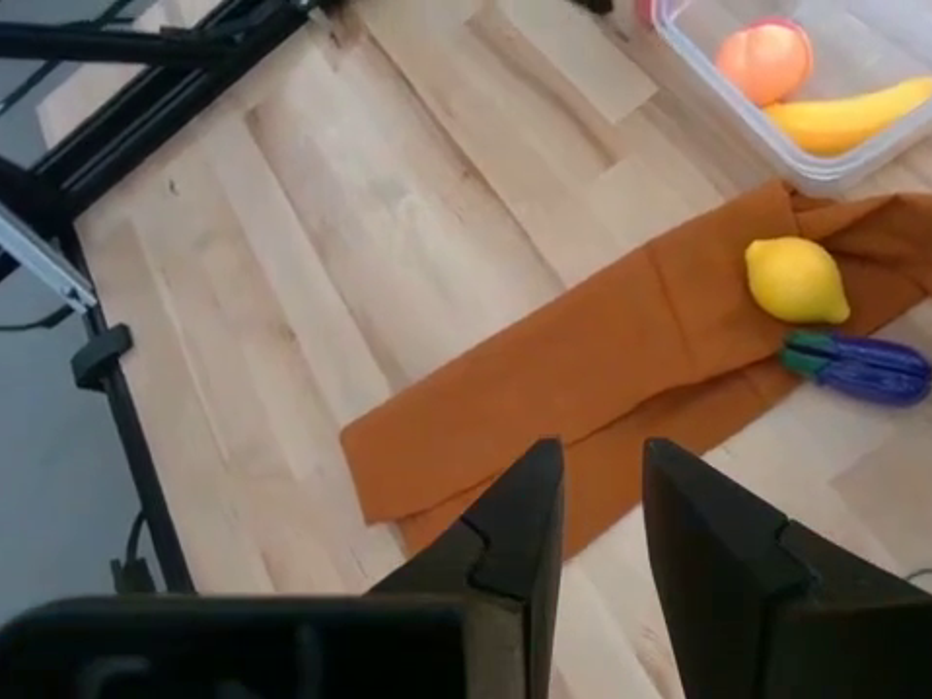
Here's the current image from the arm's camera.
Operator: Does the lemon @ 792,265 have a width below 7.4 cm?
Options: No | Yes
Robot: Yes
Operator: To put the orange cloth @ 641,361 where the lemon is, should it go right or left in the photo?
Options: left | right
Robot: right
